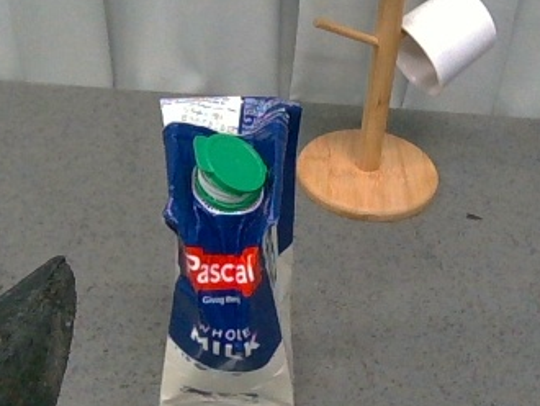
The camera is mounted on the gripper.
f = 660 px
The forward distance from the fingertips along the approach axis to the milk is 5.2 inches.
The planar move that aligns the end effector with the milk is 1.2 inches left and 4.5 inches down.
